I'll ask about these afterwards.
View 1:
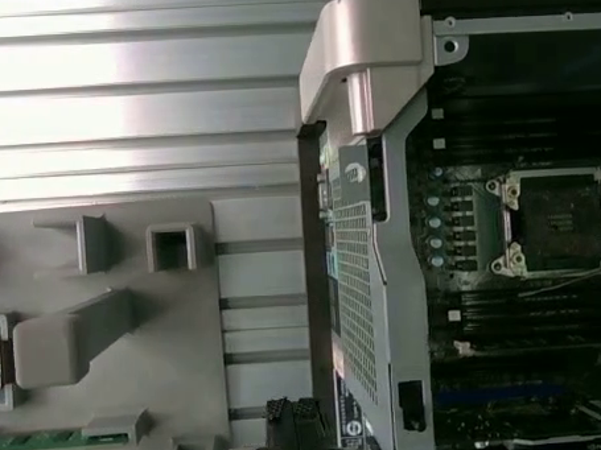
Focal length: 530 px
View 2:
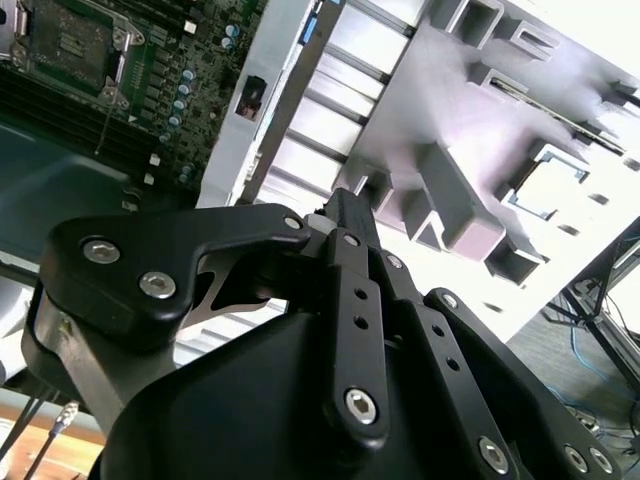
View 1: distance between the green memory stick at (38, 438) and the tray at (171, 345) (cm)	10.7
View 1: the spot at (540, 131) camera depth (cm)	37.6
